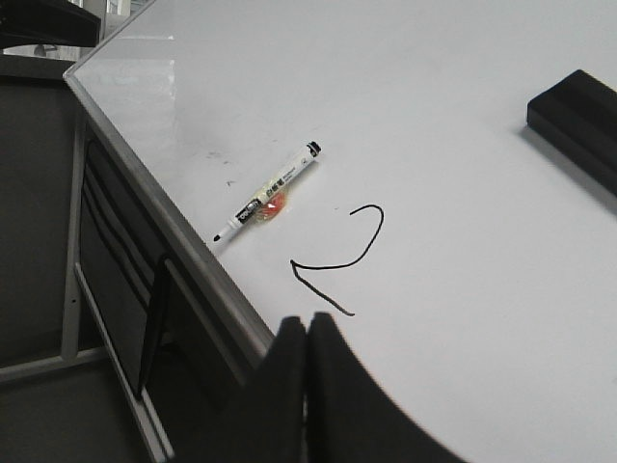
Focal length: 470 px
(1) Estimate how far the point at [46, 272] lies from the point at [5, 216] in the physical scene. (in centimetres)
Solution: about 17.6 centimetres
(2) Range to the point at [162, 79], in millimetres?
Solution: about 715 millimetres
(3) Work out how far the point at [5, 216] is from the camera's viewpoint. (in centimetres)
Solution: about 103.0 centimetres
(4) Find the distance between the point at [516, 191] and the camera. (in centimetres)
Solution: about 37.5 centimetres
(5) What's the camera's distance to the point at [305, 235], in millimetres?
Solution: about 439 millimetres
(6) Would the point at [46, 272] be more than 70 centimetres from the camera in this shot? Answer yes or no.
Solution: yes
